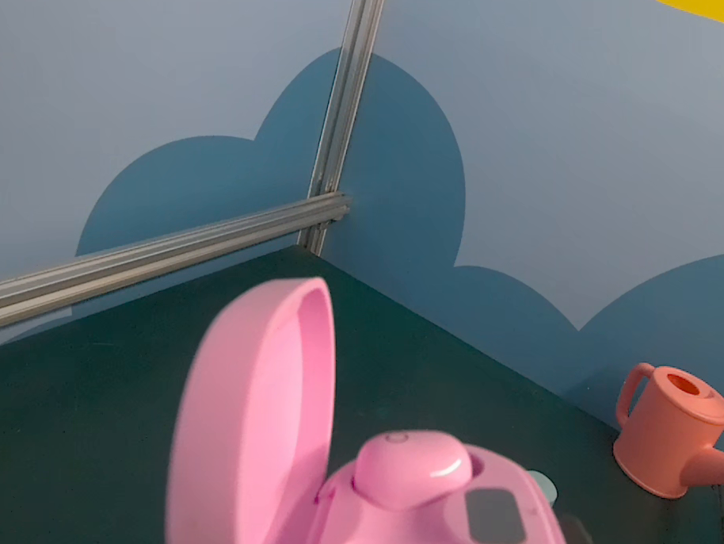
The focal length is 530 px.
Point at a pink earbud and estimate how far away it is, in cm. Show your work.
Position in the image: (426, 453)
Endpoints: (354, 472), (471, 467)
Size in pixels = sqrt((471 - 354)^2 + (472 - 467)^2) = 117 px
Actual size ≈ 1.9 cm
Depth = focal length * actual size / size in pixels = 530 * 1.9 / 117 = 8.6 cm
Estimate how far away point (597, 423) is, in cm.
72.5
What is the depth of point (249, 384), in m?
0.07
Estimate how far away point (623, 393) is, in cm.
69.5
